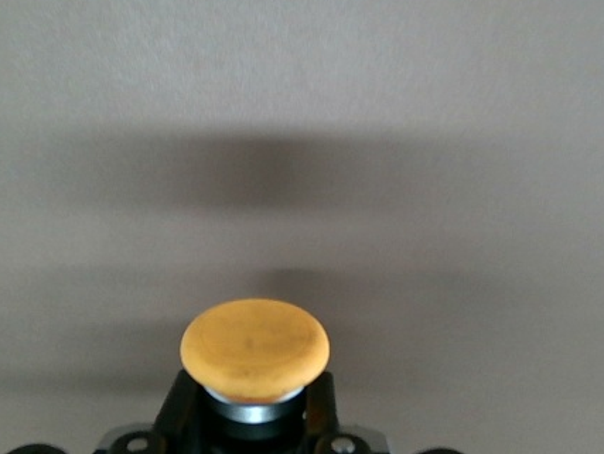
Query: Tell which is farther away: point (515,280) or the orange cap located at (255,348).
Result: point (515,280)
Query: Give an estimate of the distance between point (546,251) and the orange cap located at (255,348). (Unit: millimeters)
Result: 143
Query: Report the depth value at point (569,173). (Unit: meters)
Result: 0.219
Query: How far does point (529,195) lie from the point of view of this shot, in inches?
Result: 8.7
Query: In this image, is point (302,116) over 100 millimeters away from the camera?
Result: Yes.
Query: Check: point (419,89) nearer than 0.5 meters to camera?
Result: Yes.
